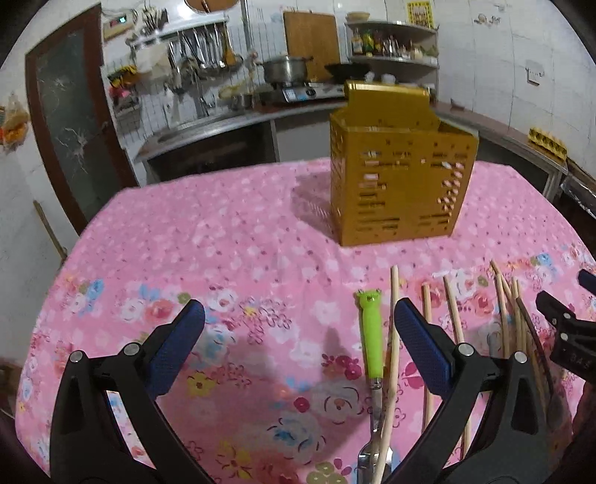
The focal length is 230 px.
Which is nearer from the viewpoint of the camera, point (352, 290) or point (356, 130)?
point (356, 130)

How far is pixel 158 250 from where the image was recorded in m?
0.270

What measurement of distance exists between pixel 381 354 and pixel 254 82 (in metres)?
1.565

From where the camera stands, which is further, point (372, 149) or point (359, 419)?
point (372, 149)

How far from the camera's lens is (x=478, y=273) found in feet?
0.646

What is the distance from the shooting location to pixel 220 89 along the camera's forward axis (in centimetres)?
113.5

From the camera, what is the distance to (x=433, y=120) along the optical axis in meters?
0.223

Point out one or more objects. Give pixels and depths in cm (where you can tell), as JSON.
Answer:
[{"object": "door", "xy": [71, 123]}, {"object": "yellow perforated utensil holder", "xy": [400, 179], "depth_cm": 19.7}, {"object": "green-handled fork", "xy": [371, 335], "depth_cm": 16.5}, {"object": "kitchen counter", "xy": [224, 123], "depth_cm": 84.5}, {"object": "pink floral tablecloth", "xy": [224, 242], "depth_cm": 26.9}]

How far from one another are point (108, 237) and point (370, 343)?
419 mm

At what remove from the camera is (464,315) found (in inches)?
6.53

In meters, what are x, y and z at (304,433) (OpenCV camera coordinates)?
(0.005, 0.135, 0.115)

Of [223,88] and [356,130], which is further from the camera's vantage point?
[223,88]

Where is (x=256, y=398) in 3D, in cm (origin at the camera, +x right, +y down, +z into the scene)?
(-3.0, 11.9, 13.8)

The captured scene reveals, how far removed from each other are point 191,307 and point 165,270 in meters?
0.180

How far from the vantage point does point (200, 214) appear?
1.049 feet

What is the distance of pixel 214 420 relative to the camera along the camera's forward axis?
0.400 feet

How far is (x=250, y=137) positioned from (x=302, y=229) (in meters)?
0.886

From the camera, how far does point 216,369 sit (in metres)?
0.156
